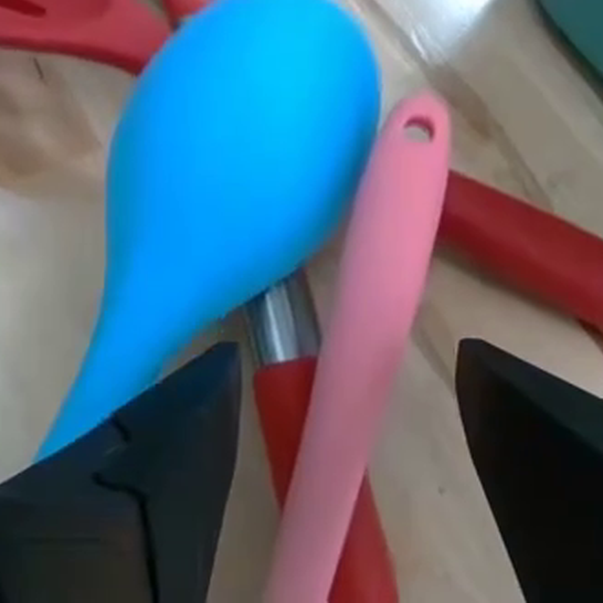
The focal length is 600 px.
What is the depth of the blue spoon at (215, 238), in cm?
12.1
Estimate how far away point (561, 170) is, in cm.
18.0
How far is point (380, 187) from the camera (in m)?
0.12
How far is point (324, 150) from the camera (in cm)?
12.2
